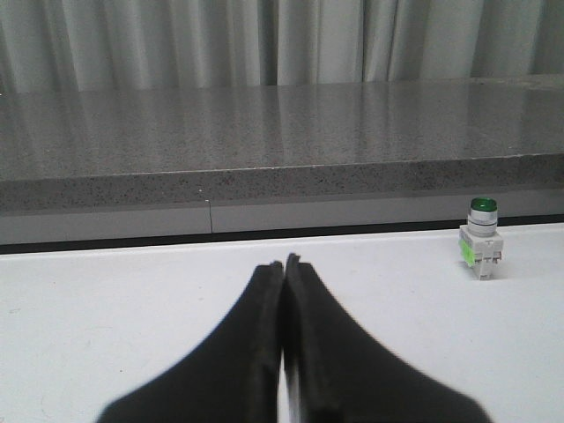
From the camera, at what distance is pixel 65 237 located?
521 millimetres

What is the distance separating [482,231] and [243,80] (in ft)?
2.482

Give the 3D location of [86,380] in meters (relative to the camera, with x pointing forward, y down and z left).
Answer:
(0.336, 0.143, 0.150)

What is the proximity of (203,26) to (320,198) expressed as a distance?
2.103 feet

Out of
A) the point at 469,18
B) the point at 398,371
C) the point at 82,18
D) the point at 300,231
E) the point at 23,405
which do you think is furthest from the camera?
the point at 469,18

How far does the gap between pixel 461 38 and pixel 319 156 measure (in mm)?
757

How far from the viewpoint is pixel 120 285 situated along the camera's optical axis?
17.74 inches

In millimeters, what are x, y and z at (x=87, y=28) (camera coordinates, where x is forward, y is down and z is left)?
(1004, -377, 446)

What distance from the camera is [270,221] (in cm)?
53.6

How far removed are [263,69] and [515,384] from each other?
864 mm

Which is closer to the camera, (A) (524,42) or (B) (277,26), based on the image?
(B) (277,26)

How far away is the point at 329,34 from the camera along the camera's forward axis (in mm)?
1019

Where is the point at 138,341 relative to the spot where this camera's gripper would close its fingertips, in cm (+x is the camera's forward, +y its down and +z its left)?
(25.9, 9.4, 12.3)

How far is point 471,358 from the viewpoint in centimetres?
35.1

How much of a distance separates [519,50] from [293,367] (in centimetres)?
125.2

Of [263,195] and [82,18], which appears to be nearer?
[263,195]

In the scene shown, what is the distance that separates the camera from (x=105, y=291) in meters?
0.441

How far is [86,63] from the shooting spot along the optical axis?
102.4cm

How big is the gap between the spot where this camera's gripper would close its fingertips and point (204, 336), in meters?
0.286

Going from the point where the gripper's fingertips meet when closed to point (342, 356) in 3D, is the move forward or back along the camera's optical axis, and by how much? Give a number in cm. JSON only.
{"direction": "back", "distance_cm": 4.8}

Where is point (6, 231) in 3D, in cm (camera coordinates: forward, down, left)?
(51.1, 4.4, 32.1)

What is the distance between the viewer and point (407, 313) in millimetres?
403

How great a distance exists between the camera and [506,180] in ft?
1.701

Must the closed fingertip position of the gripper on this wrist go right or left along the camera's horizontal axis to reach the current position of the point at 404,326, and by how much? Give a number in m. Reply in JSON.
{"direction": "right", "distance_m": 0.108}

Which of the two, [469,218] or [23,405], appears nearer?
[23,405]

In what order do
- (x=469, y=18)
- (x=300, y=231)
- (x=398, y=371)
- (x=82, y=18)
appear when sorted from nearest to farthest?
(x=398, y=371)
(x=300, y=231)
(x=82, y=18)
(x=469, y=18)

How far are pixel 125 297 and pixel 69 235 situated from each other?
0.467 feet
